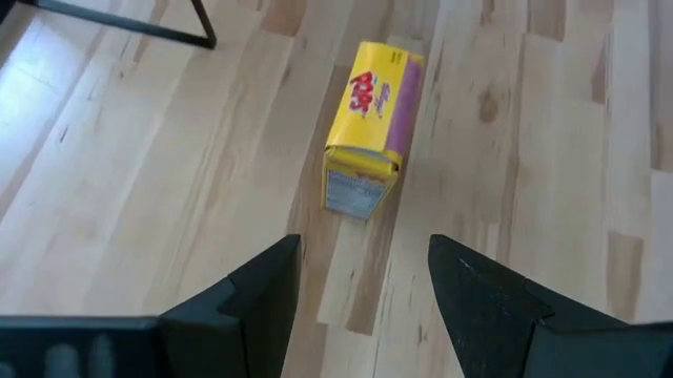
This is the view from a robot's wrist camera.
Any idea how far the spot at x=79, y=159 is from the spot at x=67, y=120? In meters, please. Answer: ~0.041 metres.
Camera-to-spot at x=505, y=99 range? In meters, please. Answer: ~0.326 metres.
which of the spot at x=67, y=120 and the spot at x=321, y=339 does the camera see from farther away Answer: The spot at x=67, y=120.
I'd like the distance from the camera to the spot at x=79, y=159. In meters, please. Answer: ~0.291 metres.
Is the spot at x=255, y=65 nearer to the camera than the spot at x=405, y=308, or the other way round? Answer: The spot at x=405, y=308.
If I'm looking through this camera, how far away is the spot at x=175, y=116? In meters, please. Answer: ~0.306 metres.
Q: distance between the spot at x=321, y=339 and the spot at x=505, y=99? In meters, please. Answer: ~0.275 metres.
